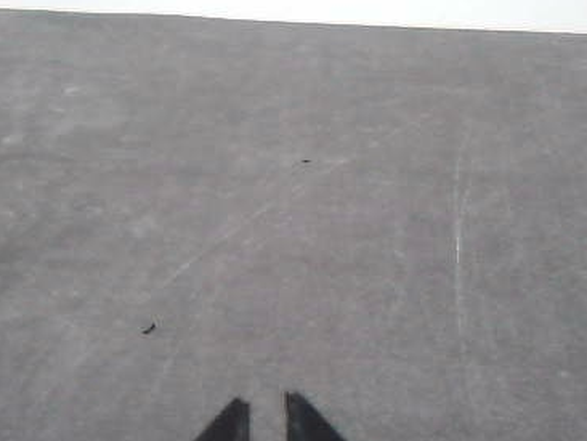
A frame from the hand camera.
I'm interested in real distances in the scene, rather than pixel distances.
The direct distance between the spot at [273, 188] and the spot at [265, 246] works out to 6 cm.
The estimated distance from the spot at [347, 265] to the spot at [478, 157] is 16 cm.
The straight-line distance between the spot at [400, 275] and the spot at [93, 414] is 16 cm.
The spot at [273, 188] appears at a camera distance of 42 cm.
Checking the spot at [93, 414] against the spot at [400, 275], the farther from the camera turns out to be the spot at [400, 275].
